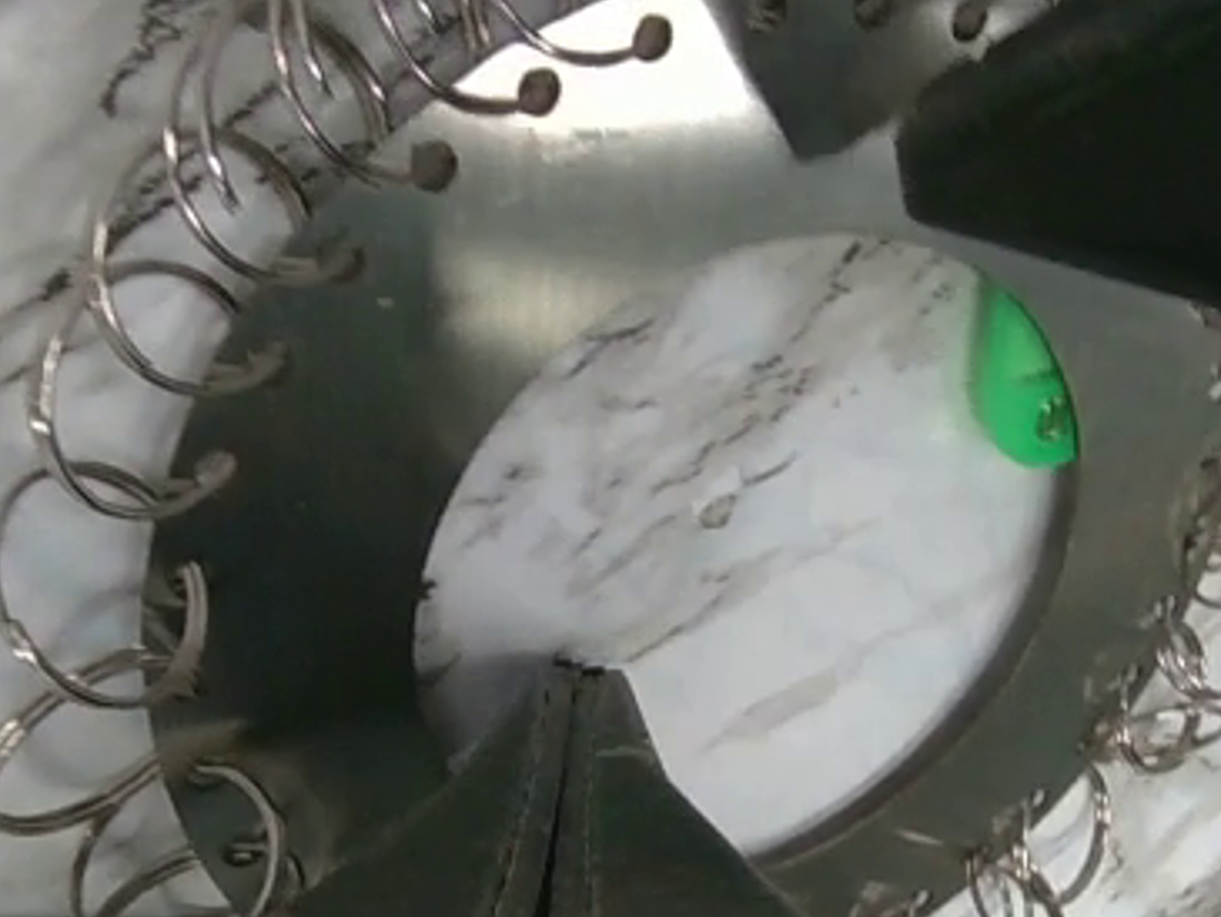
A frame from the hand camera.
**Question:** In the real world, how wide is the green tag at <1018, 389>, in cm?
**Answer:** Roughly 1.1 cm.

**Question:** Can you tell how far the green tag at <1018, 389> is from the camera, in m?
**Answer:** Roughly 0.157 m.

